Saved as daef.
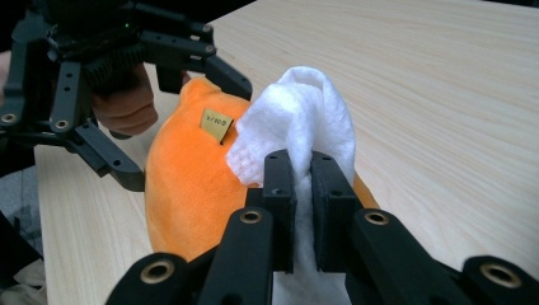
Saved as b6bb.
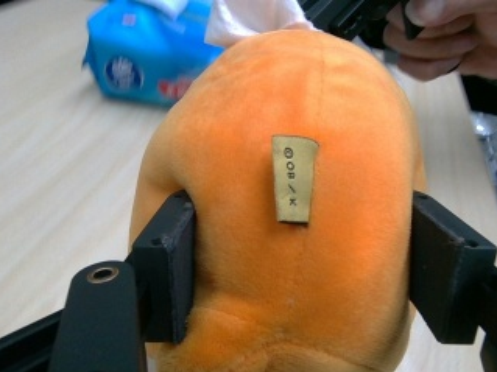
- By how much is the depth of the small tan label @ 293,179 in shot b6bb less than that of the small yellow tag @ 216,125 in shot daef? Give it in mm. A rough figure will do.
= 50
